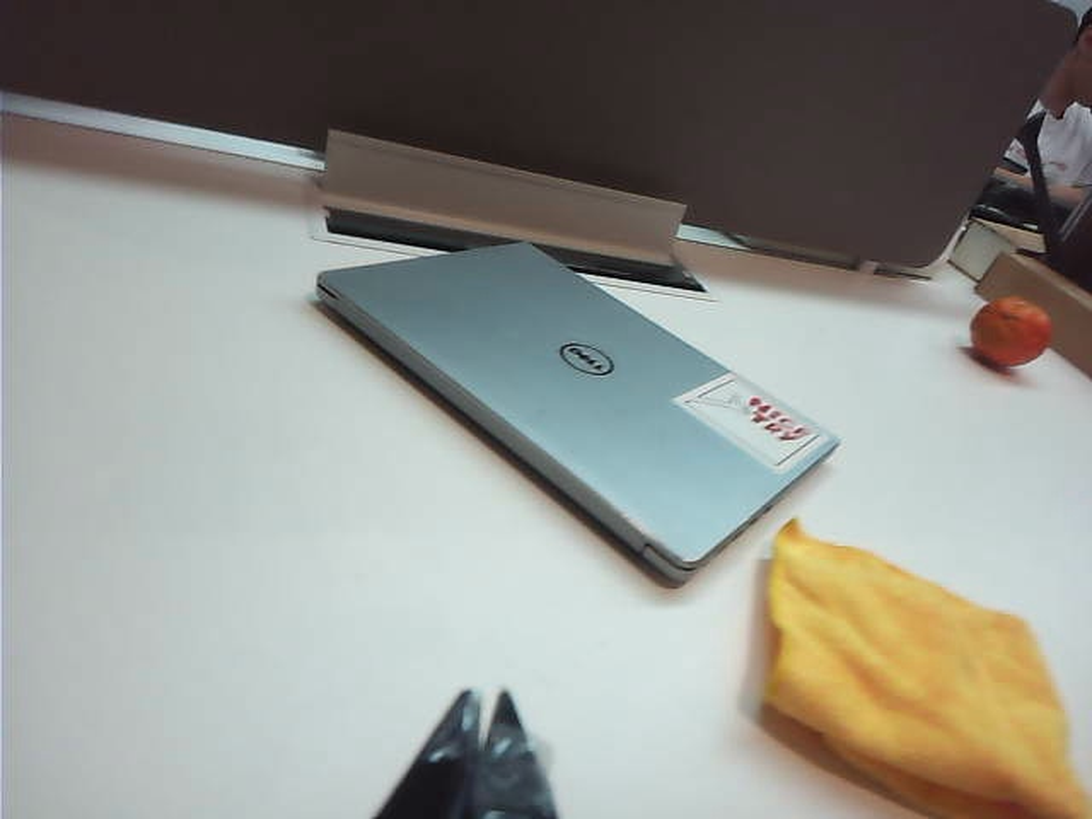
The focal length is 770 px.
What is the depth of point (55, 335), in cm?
43.2
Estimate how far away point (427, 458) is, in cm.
44.1
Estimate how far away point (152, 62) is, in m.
0.659
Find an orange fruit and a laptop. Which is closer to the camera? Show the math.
Orange fruit: pixel (1010, 333), depth ~ 84.5 cm
Laptop: pixel (563, 384), depth ~ 51.5 cm
Compare the depths: 51.5 < 84.5
Closer to the camera: laptop
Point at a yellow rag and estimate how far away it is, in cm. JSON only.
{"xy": [913, 667], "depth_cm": 39.2}
